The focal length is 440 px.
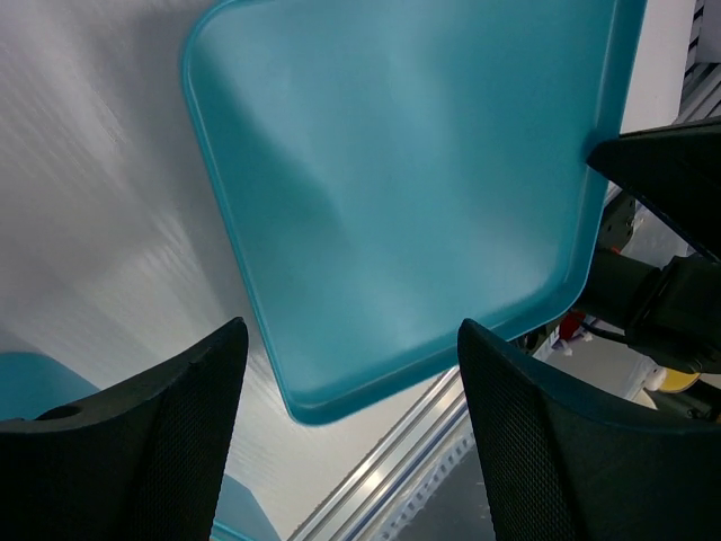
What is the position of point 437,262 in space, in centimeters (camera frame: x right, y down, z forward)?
(3.7, -0.5, 21.9)

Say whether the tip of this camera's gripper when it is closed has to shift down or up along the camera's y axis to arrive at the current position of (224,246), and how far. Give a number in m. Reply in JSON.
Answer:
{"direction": "up", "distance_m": 0.030}

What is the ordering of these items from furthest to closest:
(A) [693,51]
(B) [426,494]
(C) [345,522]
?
(A) [693,51] > (B) [426,494] > (C) [345,522]

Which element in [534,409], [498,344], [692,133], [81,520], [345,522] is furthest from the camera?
[345,522]

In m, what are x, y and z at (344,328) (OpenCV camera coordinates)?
(-0.009, 0.027, 0.216)

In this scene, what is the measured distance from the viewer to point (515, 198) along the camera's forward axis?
0.218 m

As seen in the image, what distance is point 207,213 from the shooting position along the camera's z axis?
7.06 inches

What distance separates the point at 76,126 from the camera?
141mm

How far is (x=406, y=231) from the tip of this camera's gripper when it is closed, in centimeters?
6.9

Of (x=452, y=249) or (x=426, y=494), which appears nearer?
(x=452, y=249)

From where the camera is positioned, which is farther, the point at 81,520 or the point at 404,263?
the point at 404,263

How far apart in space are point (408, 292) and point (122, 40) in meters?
0.154

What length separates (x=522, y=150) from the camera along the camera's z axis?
205mm

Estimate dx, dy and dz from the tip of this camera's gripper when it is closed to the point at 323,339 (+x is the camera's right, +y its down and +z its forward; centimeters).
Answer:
(-1.5, 1.4, 6.6)

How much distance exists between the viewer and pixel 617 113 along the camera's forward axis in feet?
0.670

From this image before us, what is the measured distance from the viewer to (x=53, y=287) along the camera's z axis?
154 mm

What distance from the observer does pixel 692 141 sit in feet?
0.614

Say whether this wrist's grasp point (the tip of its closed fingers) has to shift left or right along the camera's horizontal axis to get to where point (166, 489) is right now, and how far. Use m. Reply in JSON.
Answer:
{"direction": "left", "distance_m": 0.035}

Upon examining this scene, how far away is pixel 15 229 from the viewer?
5.56 inches

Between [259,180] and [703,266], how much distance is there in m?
0.349

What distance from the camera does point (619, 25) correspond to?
0.187 metres

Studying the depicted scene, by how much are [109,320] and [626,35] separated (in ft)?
0.802

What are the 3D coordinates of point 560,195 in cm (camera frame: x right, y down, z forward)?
(10.3, -4.0, 22.7)

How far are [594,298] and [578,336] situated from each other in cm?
12.5

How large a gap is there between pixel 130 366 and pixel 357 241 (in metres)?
0.109

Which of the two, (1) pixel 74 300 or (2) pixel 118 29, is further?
(1) pixel 74 300

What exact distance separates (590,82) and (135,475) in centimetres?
22.5
